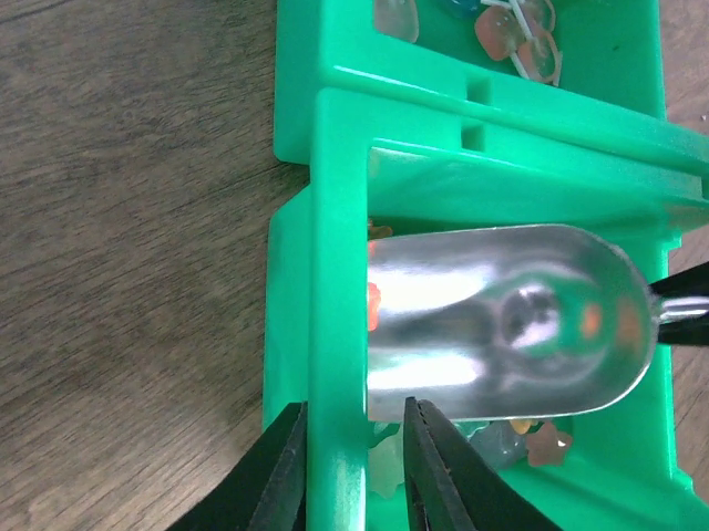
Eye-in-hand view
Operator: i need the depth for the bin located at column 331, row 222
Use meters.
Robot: 0.08 m.
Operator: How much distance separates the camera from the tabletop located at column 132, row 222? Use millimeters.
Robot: 134 mm.
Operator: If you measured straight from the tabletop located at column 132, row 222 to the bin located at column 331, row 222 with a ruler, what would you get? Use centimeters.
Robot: 8 cm.
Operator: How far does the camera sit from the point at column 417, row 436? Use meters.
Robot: 0.08 m.
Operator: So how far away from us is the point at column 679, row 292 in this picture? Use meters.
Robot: 0.13 m.
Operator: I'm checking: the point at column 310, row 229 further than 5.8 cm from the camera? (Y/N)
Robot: Y.
